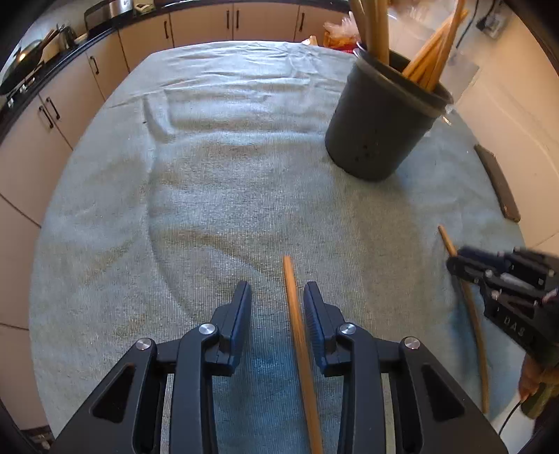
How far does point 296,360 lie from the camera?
114mm

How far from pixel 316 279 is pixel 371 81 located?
13.4 cm

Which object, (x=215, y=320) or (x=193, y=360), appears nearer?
(x=193, y=360)

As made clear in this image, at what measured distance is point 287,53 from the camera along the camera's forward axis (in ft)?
0.922

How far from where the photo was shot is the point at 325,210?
15.7cm

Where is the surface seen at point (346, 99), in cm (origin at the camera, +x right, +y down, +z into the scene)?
(5.1, -10.0, 13.2)

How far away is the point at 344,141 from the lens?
156mm

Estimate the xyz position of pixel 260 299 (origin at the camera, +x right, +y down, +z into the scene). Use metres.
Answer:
(-0.011, 0.040, 0.127)

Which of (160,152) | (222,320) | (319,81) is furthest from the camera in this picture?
(319,81)

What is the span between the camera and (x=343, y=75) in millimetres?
264

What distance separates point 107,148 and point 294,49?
14.23 inches

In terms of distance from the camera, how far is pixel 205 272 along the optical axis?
0.129m

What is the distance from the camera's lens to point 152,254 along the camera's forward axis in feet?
0.421

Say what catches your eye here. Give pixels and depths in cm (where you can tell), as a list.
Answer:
- dark flat slab (495, 182)
- pale green cloth (209, 174): 15.9 cm
- dark grey holder (380, 132): 12.7 cm

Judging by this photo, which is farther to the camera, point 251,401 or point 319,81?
point 319,81

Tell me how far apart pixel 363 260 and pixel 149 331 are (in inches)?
6.05

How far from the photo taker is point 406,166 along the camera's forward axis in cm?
19.3

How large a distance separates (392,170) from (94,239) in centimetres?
25.8
